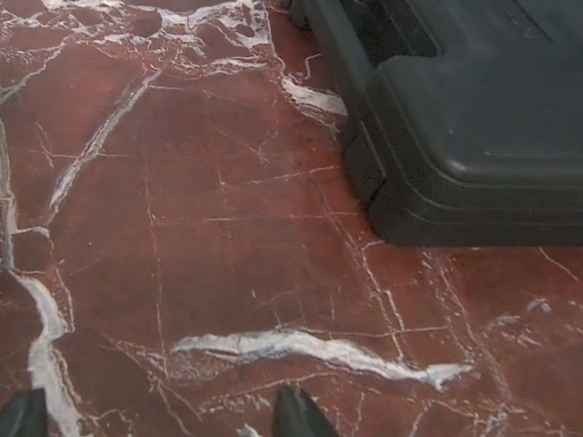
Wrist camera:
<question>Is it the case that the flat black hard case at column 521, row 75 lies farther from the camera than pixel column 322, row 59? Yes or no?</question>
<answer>No.</answer>
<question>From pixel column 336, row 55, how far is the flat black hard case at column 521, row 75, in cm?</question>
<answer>Approx. 8.7 cm.</answer>
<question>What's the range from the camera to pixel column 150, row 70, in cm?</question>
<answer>Approx. 28.1 cm.</answer>
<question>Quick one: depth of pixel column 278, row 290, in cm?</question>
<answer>Approx. 23.6 cm.</answer>
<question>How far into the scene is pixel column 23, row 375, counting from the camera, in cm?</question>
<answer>Approx. 17.6 cm.</answer>
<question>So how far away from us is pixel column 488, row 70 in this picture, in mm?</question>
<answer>Approx. 261 mm.</answer>
